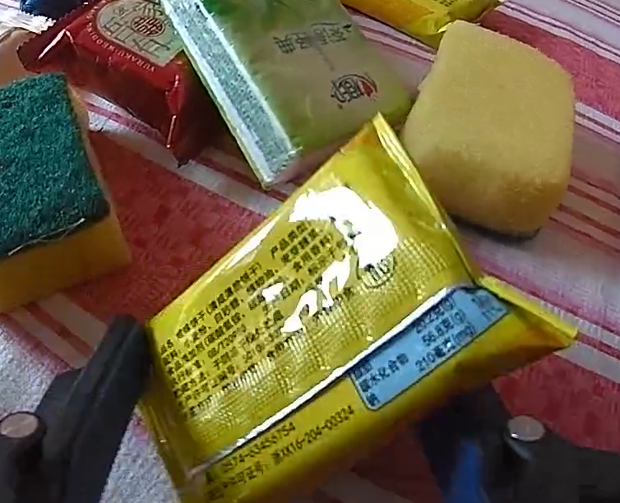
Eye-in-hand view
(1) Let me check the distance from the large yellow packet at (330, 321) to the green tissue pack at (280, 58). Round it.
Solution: 7 cm.
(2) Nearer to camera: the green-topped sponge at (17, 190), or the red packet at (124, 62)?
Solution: The green-topped sponge.
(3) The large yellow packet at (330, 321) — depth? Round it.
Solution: 9 cm.
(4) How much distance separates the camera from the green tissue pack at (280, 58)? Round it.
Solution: 12 cm.
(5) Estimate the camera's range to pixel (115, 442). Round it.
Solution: 9 cm.
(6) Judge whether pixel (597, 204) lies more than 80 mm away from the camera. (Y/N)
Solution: Y.
